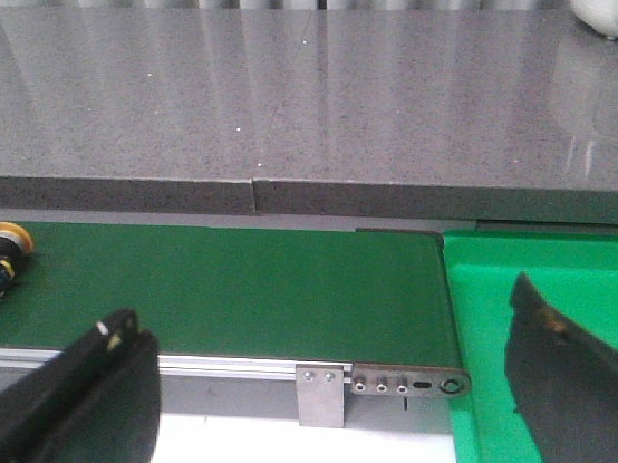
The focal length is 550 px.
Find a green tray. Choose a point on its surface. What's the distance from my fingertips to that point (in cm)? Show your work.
Where the fingertips would meet: pixel (330, 344), depth ≈ 11.7 cm
Green tray: pixel (220, 292), depth ≈ 44.1 cm
Ahead = object depth − fingertip depth = 44.1 − 11.7 = 32.4 cm
Right of the fingertips ≈ -8.0 cm
Down from the fingertips ≈ 4.8 cm
Total distance = √(ahead² + right² + down²) = √(32.4² + (-8.0)² + 4.8²) = 33.7 cm
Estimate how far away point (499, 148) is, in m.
0.579
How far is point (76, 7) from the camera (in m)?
1.095
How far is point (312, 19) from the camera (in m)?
1.013
